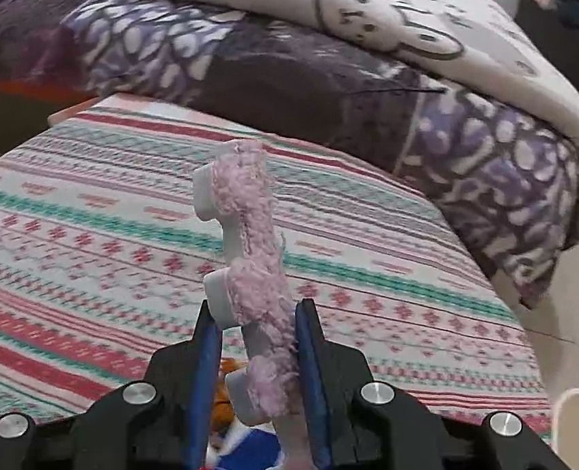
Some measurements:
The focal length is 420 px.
> how far is the surface at (217,92) from the surface at (299,66) in real life
Reply in plain English.
The surface at (299,66) and the surface at (217,92) sit about 0.110 m from each other.
> Of the surface at (25,393) and the surface at (19,50), which lies nearer to the camera? Reply in plain English.
Between the surface at (25,393) and the surface at (19,50), the one more in the foreground is the surface at (25,393).
> 0.9 m — is the surface at (124,231) closer than that to the camera?
yes
